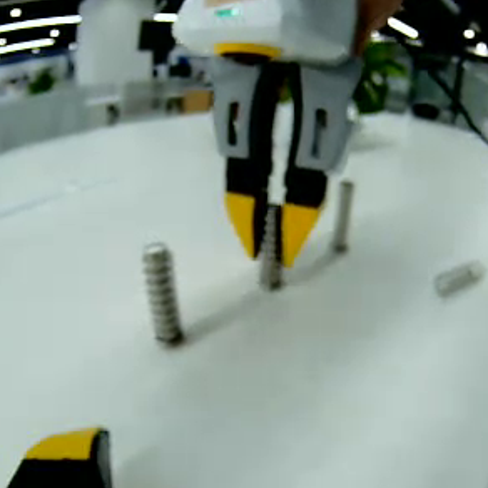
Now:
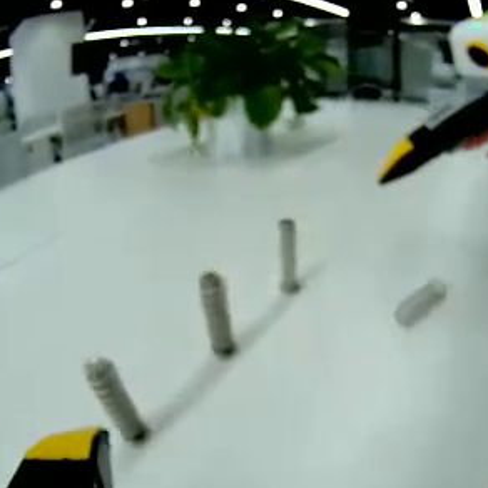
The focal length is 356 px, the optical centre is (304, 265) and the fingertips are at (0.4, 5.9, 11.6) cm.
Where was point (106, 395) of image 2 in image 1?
[156, 281]
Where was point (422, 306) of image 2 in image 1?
[460, 281]
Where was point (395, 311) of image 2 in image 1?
[434, 281]
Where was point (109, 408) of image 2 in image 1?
[154, 298]
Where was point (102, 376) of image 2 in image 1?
[158, 259]
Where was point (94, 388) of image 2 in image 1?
[146, 271]
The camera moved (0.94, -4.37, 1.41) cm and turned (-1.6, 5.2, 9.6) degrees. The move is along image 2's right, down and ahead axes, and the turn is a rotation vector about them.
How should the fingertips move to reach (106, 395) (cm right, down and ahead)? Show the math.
In image 1: (156, 281)
Lens distortion: too large to triangulate
Estimated depth ≈ 13.8 cm
Right of the camera ≈ -9.1 cm
Down from the camera ≈ 6.0 cm
From the fingertips = (right, down, depth) − fingertips = (-9.1, 6.0, 13.8) − (0.4, 5.9, 11.6) = (-9.5, 0.1, 2.2) cm
Between the fingers? no
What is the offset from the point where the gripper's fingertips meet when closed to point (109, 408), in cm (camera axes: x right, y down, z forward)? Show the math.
In image 1: (154, 298)
Lens distortion: too large to triangulate
Estimated depth ≈ 14.3 cm
Right of the camera ≈ -9.4 cm
Down from the camera ≈ 6.9 cm
From the fingertips = (right, down, depth) − fingertips = (-9.4, 6.9, 14.3) − (0.4, 5.9, 11.6) = (-9.8, 1.0, 2.7) cm
Between the fingers? no
